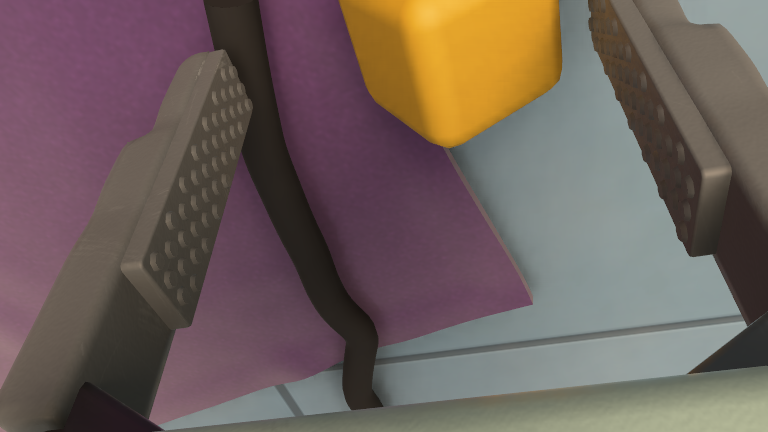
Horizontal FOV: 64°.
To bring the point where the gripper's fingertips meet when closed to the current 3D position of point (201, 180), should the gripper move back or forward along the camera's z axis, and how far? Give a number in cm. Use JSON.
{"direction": "back", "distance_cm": 2.2}

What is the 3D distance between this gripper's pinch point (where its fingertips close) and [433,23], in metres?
0.03

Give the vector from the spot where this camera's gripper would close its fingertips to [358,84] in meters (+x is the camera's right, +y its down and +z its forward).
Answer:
(-0.011, 0.004, 0.027)

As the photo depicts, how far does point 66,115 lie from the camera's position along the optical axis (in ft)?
0.54

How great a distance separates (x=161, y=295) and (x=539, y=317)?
17.1cm

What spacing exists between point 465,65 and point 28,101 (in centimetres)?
12.0

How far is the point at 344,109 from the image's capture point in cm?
16.4

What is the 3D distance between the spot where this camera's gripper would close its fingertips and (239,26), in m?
0.04

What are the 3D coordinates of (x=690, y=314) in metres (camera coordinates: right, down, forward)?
(0.114, 0.037, 0.230)

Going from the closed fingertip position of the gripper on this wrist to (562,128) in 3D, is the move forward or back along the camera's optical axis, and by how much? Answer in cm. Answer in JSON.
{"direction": "forward", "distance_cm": 4.2}

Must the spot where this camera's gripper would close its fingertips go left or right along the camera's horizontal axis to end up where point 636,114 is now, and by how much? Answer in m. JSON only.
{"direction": "right", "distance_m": 0.036}

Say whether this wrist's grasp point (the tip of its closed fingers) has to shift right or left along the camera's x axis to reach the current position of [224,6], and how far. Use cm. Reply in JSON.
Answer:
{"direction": "left", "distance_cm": 3.8}

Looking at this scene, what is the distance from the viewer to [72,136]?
0.17m

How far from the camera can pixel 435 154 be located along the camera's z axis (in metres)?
0.17

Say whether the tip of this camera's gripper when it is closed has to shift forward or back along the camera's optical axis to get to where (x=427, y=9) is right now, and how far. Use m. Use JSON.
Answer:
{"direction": "back", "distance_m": 0.027}

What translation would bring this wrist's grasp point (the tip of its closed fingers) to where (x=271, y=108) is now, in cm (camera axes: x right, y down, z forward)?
(-3.2, 1.1, 2.2)

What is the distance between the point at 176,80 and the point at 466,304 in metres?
0.13

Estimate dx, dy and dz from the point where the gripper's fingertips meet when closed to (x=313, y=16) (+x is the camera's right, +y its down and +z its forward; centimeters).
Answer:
(-2.1, -0.9, 1.4)

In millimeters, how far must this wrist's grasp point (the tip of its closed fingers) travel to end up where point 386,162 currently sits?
51

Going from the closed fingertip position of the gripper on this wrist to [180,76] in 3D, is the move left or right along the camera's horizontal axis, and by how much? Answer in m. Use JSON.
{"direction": "left", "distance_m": 0.045}
